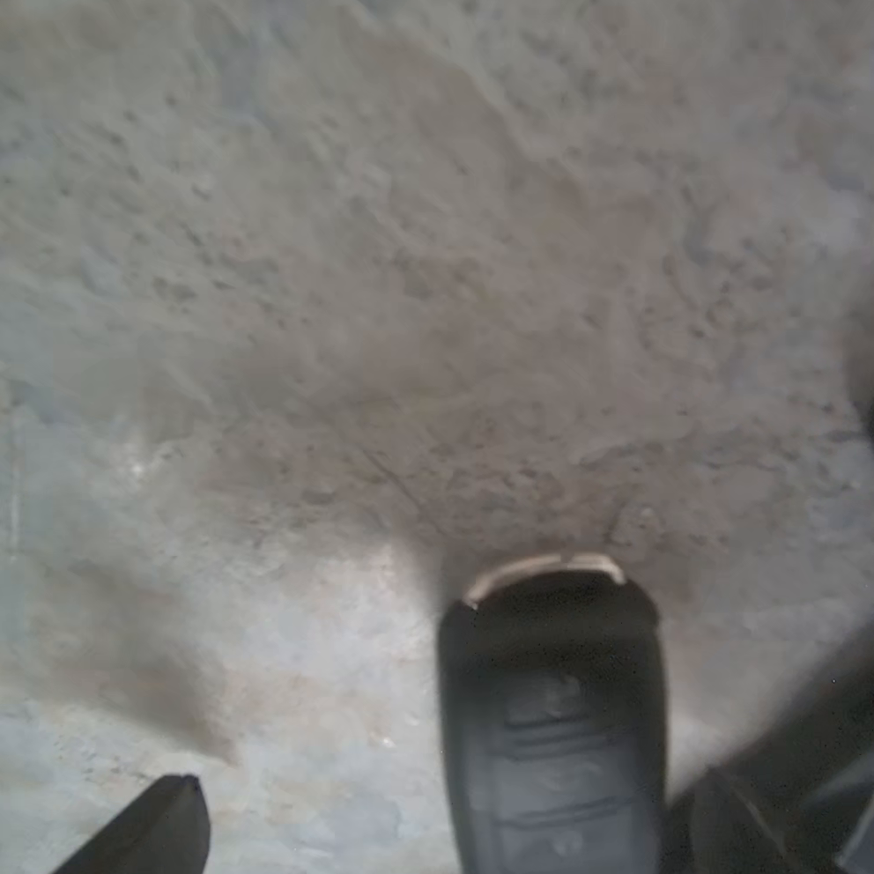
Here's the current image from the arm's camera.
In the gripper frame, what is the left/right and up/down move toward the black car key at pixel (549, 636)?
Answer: About 0.5 inches right and 1.3 inches up.
